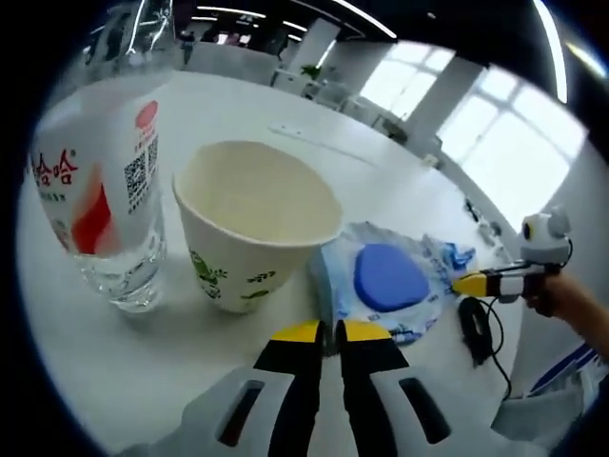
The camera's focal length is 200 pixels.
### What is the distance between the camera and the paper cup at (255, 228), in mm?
Roughly 115 mm

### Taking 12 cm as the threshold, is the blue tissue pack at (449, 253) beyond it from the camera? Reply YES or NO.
YES

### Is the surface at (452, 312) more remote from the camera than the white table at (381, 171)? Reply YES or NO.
NO

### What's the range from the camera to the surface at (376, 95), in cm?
Roughly 302.8 cm

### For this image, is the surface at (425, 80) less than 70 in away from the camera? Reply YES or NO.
NO

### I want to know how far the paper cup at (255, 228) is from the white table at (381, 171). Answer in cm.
Roughly 40.2 cm

